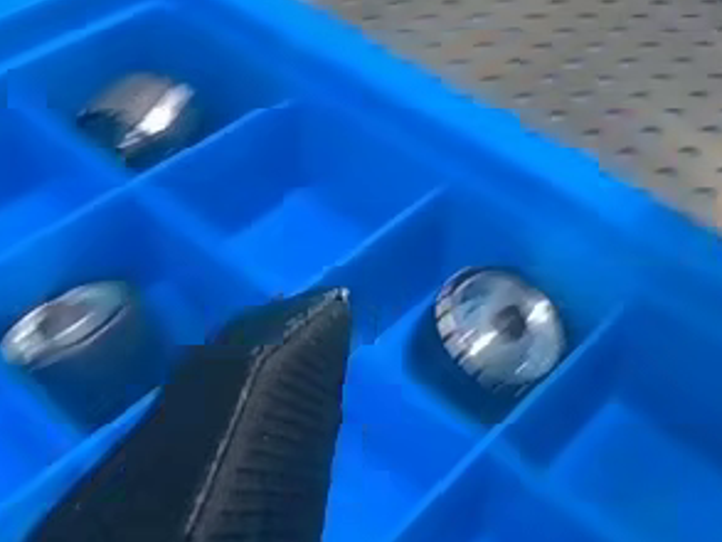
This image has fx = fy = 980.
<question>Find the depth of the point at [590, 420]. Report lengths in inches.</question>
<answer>approx. 8.8 inches</answer>
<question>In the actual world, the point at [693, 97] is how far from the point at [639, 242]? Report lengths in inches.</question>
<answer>approx. 6.0 inches</answer>
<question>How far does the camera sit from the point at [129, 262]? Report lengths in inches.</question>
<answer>approx. 9.7 inches</answer>
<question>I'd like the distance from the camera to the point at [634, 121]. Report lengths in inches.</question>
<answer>approx. 12.6 inches</answer>
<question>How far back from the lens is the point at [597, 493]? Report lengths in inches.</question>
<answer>approx. 8.3 inches</answer>
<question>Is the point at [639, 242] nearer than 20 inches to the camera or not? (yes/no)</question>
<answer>yes</answer>
